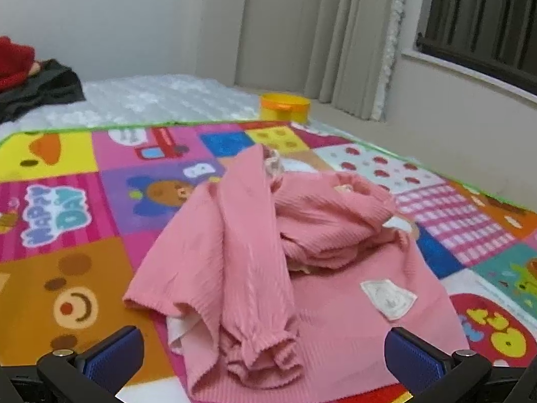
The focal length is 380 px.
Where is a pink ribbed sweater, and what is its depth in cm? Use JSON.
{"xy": [262, 269], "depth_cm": 29.9}
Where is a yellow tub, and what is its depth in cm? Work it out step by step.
Location: (285, 105)
Edges: (259, 106), (309, 109)
Apparent size = sqrt((309 - 259)^2 + (109 - 106)^2) = 50 px
Real size: about 11.5 cm
Depth = focal length * real size / apparent size = 380 * 11.5 / 50 = 87.4 cm
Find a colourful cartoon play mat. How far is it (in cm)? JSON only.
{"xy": [25, 289], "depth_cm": 30.5}
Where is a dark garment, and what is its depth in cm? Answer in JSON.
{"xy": [4, 107], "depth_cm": 69.7}
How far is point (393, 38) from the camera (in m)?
1.449
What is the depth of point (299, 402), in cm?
25.5
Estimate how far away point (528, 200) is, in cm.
123.1
